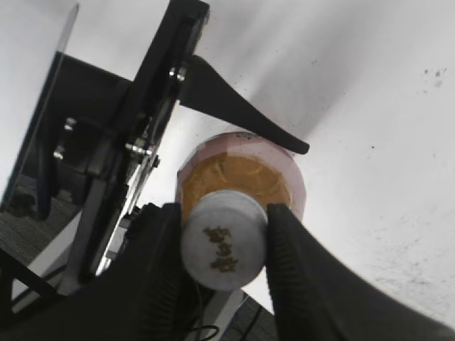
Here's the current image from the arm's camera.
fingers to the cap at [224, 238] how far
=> 1.1 cm
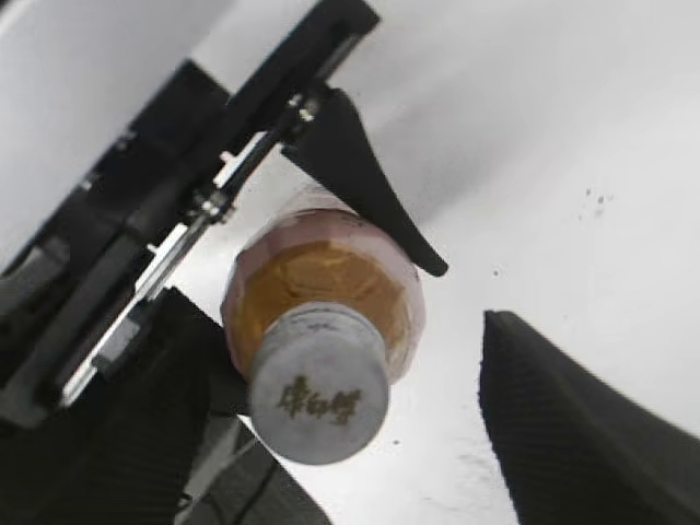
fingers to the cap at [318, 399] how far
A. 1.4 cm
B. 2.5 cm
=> A
